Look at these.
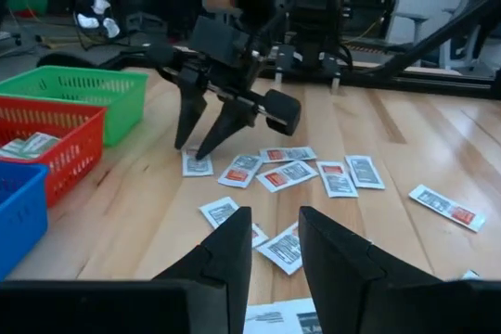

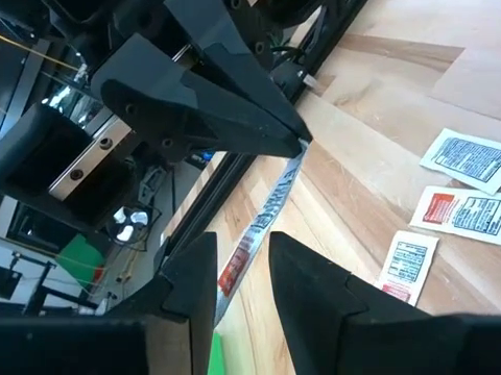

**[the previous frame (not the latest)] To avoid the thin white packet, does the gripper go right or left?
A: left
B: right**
A

